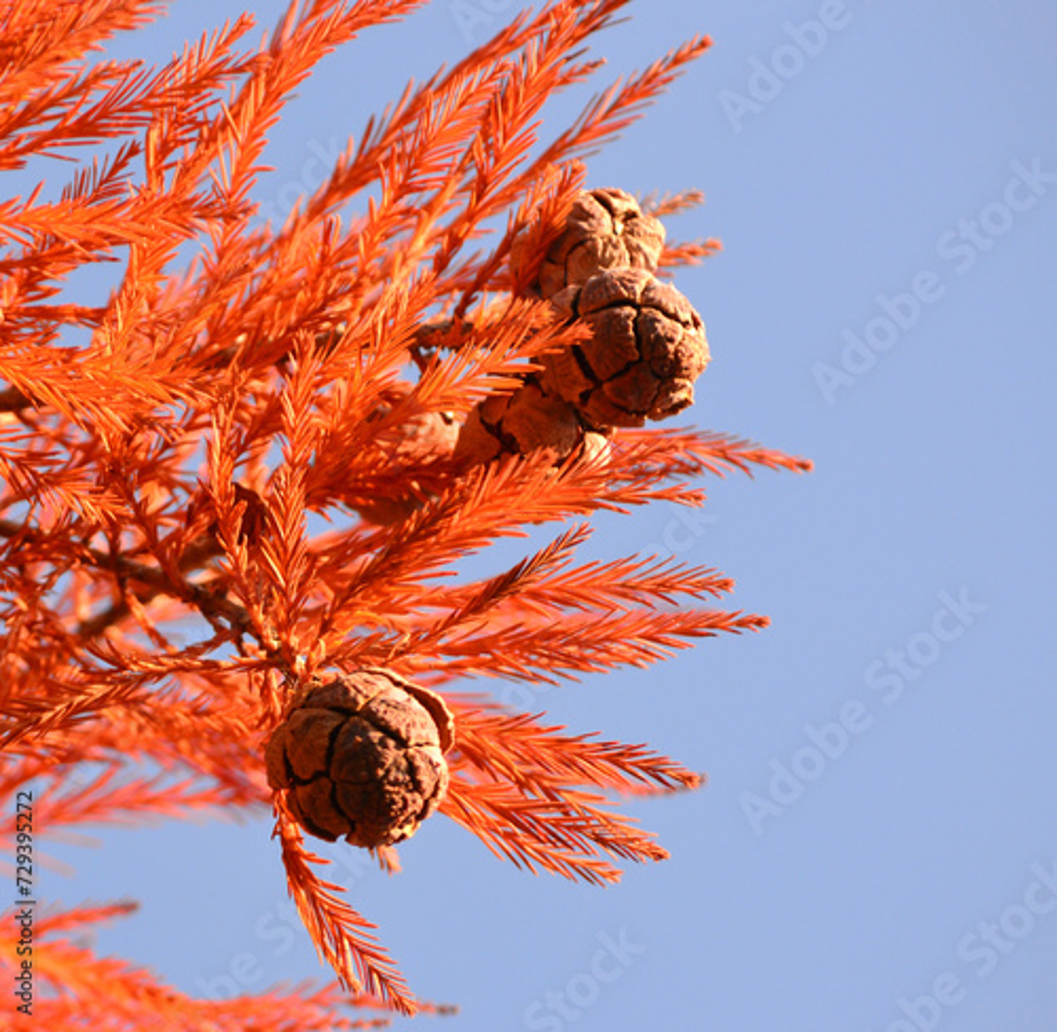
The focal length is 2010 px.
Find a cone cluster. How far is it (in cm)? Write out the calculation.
Position in the image: (616, 345)
Edge pixels: (548, 447), (650, 216)
Span in pixels = sqrt((650 - 548)^2 + (447 - 216)^2) = 253 px
Physical span: about 3.9 cm
Depth = focal length * physical span / span in pixels = 2010 * 3.9 / 253 = 31.0 cm
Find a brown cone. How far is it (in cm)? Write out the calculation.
Position in the image: (362, 758)
Edge pixels: (273, 787), (451, 720)
Span in pixels = sqrt((451 - 273)^2 + (787 - 720)^2) = 190 px
Physical span: about 2.6 cm
Depth = focal length * physical span / span in pixels = 2010 * 2.6 / 190 = 27.5 cm
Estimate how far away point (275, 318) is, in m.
0.325
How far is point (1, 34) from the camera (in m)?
0.308
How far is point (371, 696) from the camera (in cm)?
27.7
